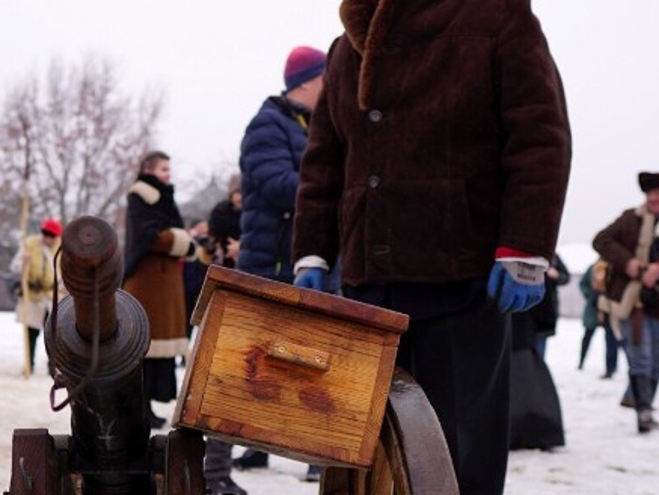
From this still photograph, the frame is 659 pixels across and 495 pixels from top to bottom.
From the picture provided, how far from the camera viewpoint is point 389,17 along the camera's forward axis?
2.36 metres

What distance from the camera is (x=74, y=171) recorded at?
34.0 m

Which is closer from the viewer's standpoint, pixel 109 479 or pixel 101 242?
pixel 101 242

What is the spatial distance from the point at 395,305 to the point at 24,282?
848 cm

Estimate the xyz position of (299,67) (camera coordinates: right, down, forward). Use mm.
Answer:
(-155, -878, 4324)

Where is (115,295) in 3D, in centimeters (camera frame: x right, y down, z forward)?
(-38, 8, 150)

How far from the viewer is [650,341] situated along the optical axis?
23.9 feet

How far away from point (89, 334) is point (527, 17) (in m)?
1.43

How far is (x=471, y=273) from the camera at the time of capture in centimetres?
226

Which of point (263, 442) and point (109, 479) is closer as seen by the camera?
point (263, 442)

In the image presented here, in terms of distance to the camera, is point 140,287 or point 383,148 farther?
point 140,287

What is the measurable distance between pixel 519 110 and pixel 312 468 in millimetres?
2741

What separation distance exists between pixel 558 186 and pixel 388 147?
434 millimetres

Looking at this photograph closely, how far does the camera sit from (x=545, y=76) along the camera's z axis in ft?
7.42

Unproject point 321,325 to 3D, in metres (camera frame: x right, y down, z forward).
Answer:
(-0.01, 0.13, 1.49)

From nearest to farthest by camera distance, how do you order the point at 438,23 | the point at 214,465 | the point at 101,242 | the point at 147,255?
the point at 101,242 < the point at 438,23 < the point at 214,465 < the point at 147,255

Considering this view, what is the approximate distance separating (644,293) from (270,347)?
649 cm

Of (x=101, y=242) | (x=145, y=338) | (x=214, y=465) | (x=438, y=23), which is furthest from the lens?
(x=214, y=465)

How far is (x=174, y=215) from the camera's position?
5317mm

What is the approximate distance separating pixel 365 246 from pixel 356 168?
235 millimetres

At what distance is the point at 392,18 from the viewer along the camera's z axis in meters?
2.37

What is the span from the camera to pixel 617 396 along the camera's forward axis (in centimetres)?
965

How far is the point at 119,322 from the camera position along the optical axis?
1575 millimetres
